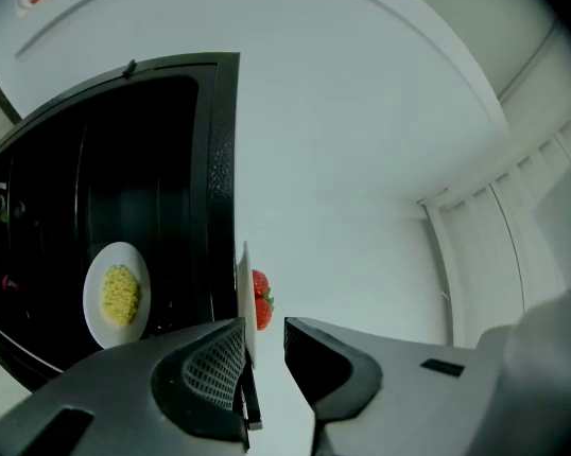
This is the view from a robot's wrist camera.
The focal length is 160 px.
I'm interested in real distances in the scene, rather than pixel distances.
Q: Calculate the distance from the point at (358, 100) to the point at (373, 234). Answer in a sentence.
A: The direct distance between the point at (358, 100) and the point at (373, 234) works out to 86.3 cm.
Q: How far is the point at (360, 350) from me, looking through this camera? Answer in a sentence.
A: The depth of the point at (360, 350) is 5.7 cm.
Q: Could you tell me how far apart the point at (397, 325) and the point at (410, 223) really are? Answer in a sentence.
A: The point at (410, 223) lies at a distance from the point at (397, 325) of about 86.3 cm.
Q: I need to know: is the point at (374, 200) over 300 cm from the camera?
A: no
Q: Nearer to camera: the point at (397, 325), or the point at (358, 100)? Answer in a sentence.
A: The point at (397, 325) and the point at (358, 100) differ in depth, and the closer of them is the point at (358, 100).
Q: which is deeper the point at (382, 172) or the point at (373, 234)
Answer in a sentence.
A: Comparing how far the point at (382, 172) and the point at (373, 234) are from the camera, the farther is the point at (373, 234).
